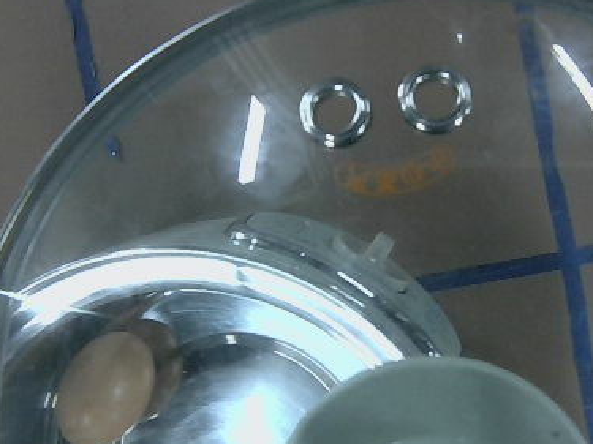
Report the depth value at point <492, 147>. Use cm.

38.8

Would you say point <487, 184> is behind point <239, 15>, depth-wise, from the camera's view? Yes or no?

Yes

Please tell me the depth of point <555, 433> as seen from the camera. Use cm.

15.2

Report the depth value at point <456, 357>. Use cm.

16.3

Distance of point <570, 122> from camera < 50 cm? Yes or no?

Yes

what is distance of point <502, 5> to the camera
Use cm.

20.6

